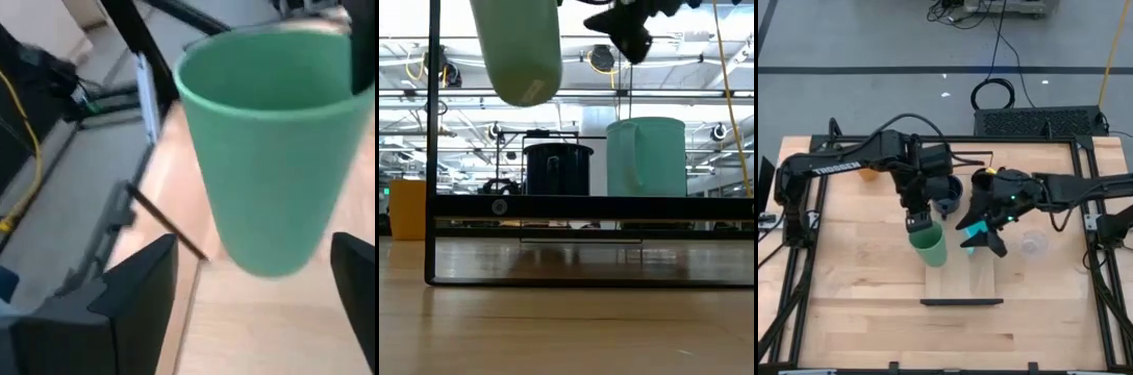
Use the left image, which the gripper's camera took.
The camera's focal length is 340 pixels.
range to the cup at pixel column 271, row 146 from gripper tips - 3.6 cm
